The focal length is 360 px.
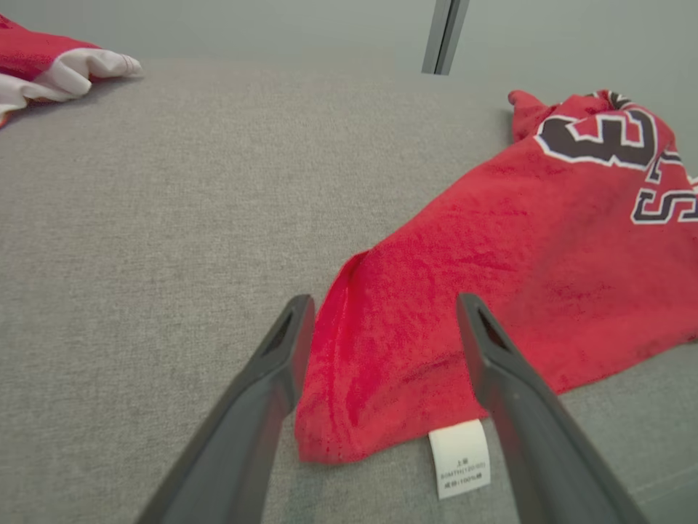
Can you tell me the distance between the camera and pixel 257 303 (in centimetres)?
18.8

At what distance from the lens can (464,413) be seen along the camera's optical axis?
151 mm

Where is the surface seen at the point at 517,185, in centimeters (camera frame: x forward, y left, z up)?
(17.9, -8.8, 4.1)

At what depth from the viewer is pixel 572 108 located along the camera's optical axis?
212 millimetres

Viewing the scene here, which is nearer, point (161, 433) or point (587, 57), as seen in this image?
point (161, 433)

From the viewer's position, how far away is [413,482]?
0.141 meters

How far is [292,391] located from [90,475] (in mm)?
111

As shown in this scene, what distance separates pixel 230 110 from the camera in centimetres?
31.4

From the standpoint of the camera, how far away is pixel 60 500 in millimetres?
133

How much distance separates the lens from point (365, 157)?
0.277 metres

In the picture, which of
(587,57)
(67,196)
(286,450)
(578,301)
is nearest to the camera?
(286,450)

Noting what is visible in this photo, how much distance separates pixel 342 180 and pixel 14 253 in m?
0.187

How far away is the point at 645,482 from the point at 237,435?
0.190 metres

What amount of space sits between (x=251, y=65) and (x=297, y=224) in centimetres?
26.8

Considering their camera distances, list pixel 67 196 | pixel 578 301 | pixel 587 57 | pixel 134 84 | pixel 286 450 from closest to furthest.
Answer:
pixel 286 450 → pixel 578 301 → pixel 67 196 → pixel 134 84 → pixel 587 57

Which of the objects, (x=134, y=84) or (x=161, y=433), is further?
(x=134, y=84)

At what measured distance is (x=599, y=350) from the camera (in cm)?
17.8

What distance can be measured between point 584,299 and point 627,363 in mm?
43

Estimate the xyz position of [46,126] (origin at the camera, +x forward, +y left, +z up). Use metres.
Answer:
(0.283, 0.221, 0.099)

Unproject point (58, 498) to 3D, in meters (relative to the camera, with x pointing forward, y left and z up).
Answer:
(0.133, 0.107, -0.087)

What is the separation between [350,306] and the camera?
17.8 cm

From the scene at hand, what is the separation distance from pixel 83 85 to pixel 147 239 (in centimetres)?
18.1

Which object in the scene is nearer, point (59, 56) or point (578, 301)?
point (578, 301)
